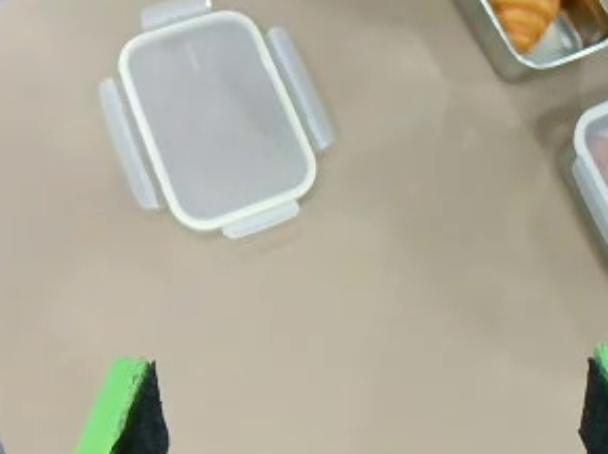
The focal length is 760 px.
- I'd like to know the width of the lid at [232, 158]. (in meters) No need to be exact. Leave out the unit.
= 0.13
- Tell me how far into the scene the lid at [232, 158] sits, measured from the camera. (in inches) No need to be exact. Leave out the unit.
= 25
